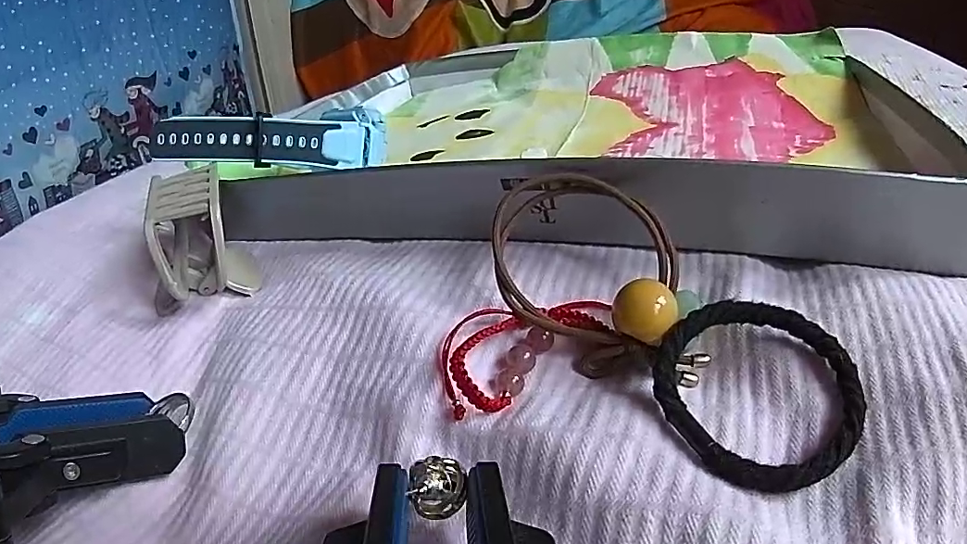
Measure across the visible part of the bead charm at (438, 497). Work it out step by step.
Physical size: about 1.5 cm
Edges: (438, 455), (438, 521)
Size in the image = 521 - 455 = 66 px
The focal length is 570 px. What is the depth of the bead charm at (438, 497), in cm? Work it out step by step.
Depth = focal length * physical size / size in the image = 570 * 1.5 / 66 = 13.0 cm
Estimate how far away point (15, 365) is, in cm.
18.2
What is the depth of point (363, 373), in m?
0.17
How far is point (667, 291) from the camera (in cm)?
14.1
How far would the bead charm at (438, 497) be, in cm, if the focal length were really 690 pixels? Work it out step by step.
Depth = focal length * physical size / size in the image = 690 * 1.5 / 66 = 15.7 cm
